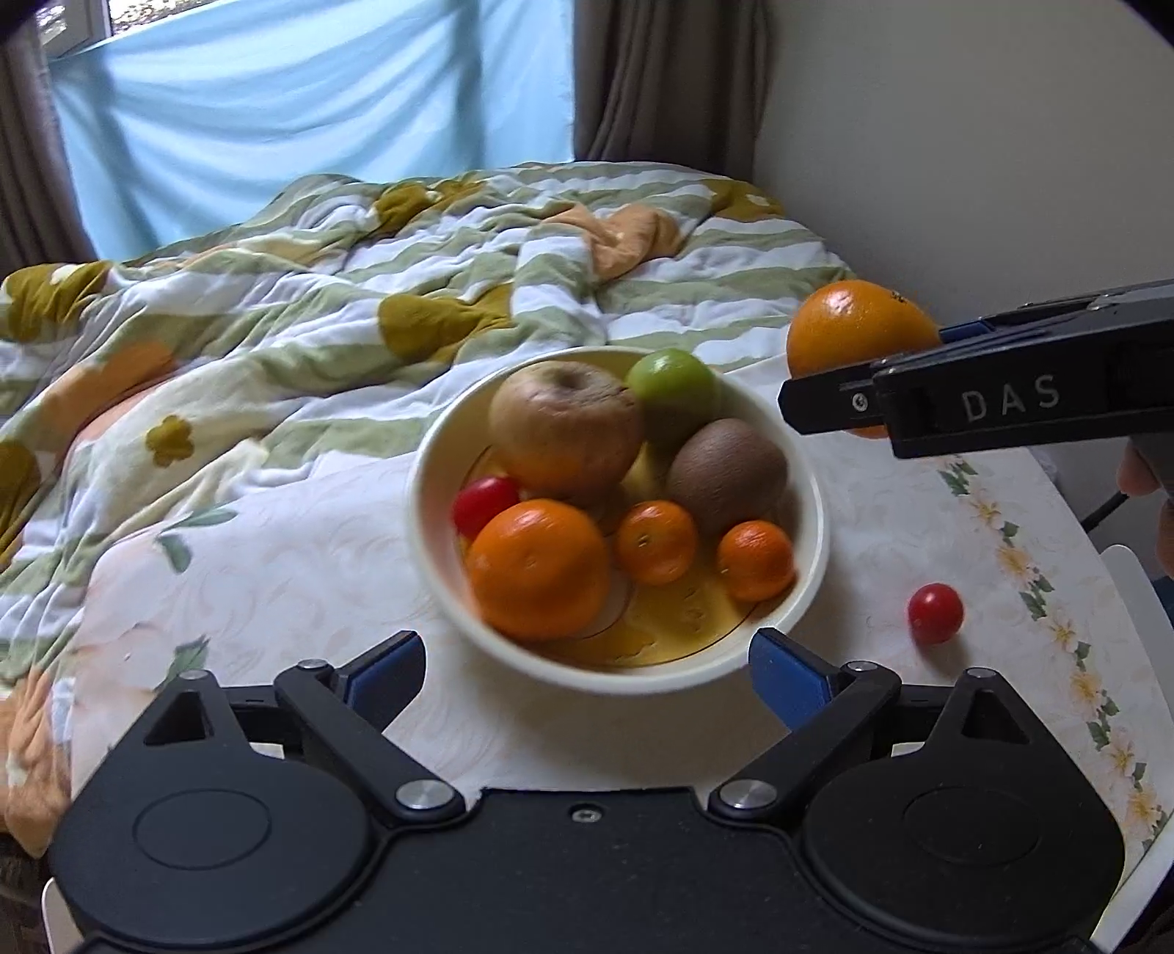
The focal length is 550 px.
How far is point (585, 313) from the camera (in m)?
0.632
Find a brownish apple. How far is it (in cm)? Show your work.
Location: (564, 422)
Opposite edges: (489, 413), (640, 445)
Apparent size = √((640 − 489)² + (445 − 413)²) = 154 px
True size ≈ 6.8 cm
Depth = focal length × true size ÷ apparent size = 550 × 6.8 ÷ 154 = 24.3 cm
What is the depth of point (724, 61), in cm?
94.6
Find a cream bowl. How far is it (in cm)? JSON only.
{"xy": [454, 445], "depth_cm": 26.6}
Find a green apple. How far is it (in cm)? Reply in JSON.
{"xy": [679, 392], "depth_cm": 26.2}
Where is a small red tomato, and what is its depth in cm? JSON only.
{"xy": [935, 607], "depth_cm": 22.4}
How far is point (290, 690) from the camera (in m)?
0.084
